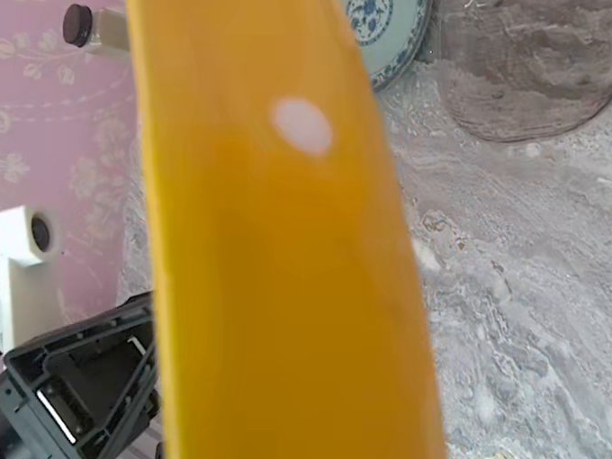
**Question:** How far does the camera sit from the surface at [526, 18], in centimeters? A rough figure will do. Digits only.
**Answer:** 41

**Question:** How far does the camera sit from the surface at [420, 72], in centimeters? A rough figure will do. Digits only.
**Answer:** 48

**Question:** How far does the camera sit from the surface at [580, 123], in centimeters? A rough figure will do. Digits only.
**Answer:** 38

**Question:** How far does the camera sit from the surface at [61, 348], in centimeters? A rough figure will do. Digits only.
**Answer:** 30

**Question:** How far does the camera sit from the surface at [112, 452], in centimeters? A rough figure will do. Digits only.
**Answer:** 30

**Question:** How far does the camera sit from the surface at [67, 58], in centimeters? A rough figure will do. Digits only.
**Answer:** 80

